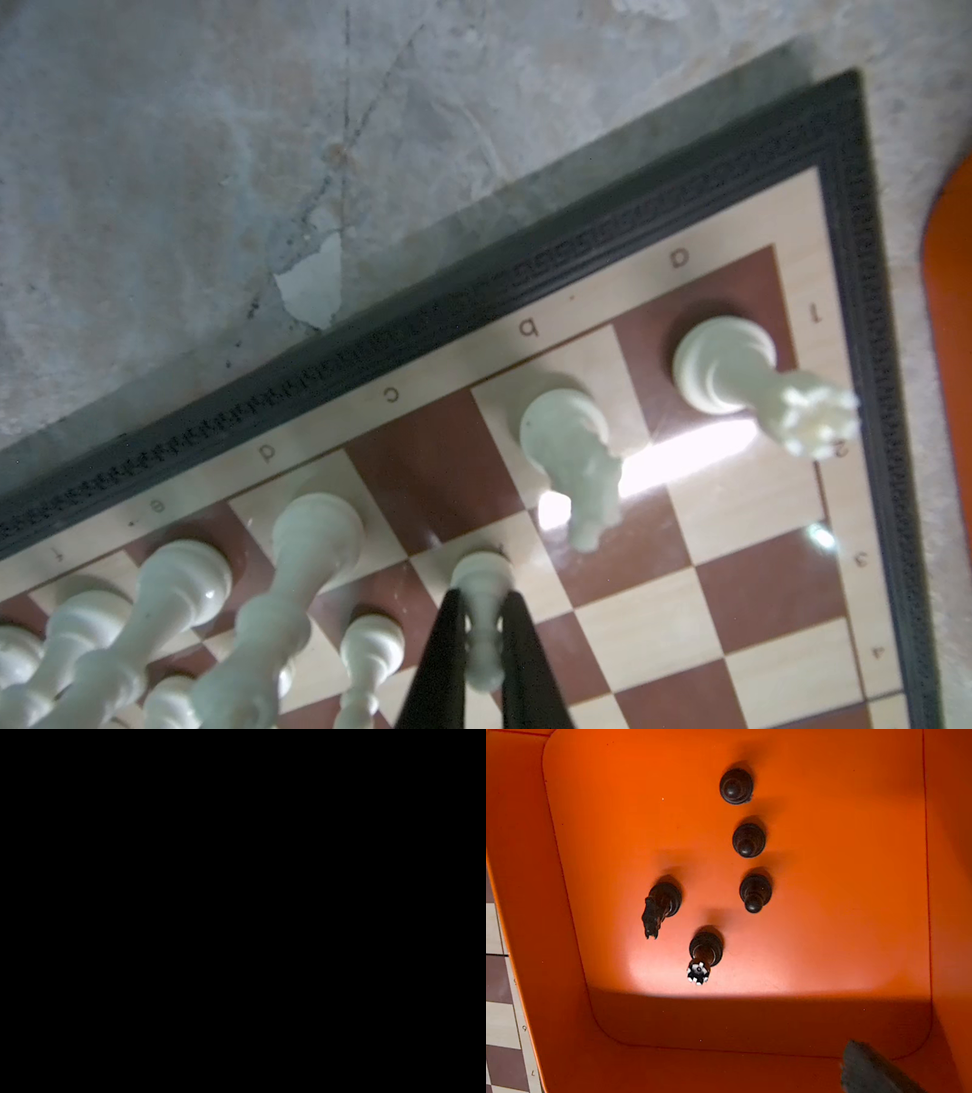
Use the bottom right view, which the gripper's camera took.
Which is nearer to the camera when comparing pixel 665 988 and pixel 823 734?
pixel 823 734

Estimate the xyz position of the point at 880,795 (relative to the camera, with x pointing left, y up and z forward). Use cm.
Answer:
(-6.4, 4.8, 17.0)

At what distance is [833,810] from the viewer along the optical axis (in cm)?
17.4

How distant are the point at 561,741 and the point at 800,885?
142 millimetres

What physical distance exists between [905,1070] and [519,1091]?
231 mm

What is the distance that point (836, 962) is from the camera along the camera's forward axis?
19.8 cm

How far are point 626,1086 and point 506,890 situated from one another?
11.6 centimetres

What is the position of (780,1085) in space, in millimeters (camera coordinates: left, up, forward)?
(-22, -78, 202)

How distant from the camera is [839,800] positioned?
0.564ft

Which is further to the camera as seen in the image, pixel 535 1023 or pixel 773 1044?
pixel 773 1044

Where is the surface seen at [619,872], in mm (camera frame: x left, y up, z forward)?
(60, 20, 196)

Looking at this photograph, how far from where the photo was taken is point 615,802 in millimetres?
182

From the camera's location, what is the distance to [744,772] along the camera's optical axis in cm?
16.7

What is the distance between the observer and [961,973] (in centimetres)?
15.7

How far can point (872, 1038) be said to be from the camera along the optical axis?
8.27 inches

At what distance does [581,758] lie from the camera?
0.579 feet

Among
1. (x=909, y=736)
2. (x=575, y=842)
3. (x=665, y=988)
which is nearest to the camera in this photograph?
(x=909, y=736)

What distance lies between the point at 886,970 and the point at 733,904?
0.076 meters

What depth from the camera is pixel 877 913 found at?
188 millimetres

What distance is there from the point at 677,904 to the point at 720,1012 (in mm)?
64

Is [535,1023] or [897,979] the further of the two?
[897,979]

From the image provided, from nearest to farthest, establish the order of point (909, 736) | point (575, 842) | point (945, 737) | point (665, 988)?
point (945, 737) → point (909, 736) → point (575, 842) → point (665, 988)

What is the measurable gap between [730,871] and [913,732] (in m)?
0.094
